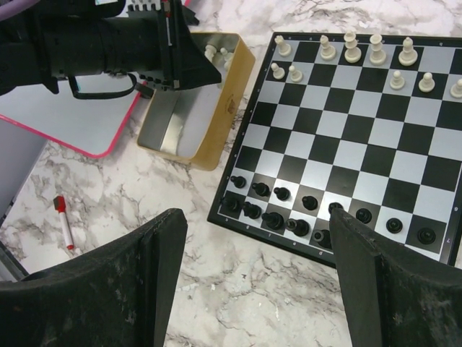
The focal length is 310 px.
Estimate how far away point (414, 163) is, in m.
0.331
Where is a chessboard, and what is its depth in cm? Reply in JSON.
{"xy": [362, 144], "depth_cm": 35.7}
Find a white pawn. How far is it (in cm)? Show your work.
Position in the image: (408, 54)
Edge pixels: (405, 65), (412, 42)
Span in the image = √((412 - 405)² + (65 - 42)²) = 24 px
True span ≈ 2.5 cm
Distance = focal length × true span / span in the image = 310 × 2.5 / 24 = 32.3 cm
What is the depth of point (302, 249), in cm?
35.4
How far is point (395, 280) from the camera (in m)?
0.073
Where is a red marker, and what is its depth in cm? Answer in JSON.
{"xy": [58, 202], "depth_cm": 55.1}
